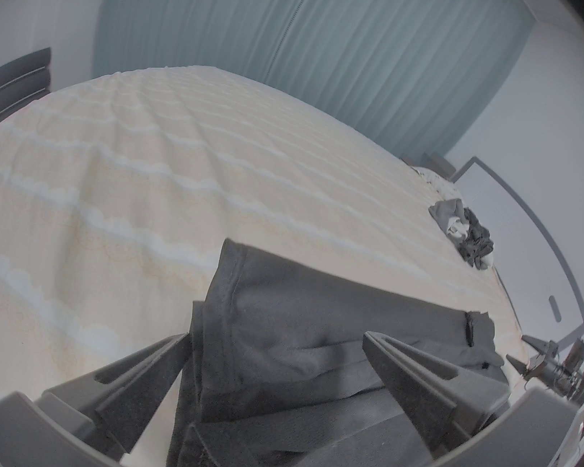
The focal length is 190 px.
front-most of the surface at (395, 176), the surface at (227, 133): surface at (227, 133)
camera-to-surface at (202, 286) distance (cm): 11.4
est. distance the surface at (325, 184) to the surface at (175, 311) (cm): 27.2
the surface at (325, 184) depth value (cm): 30.1
the surface at (175, 311) depth (cm): 9.6
the surface at (424, 291) or the surface at (369, 95) in front: surface at (424, 291)
d(the surface at (227, 133), the surface at (202, 286)) (cm): 25.3
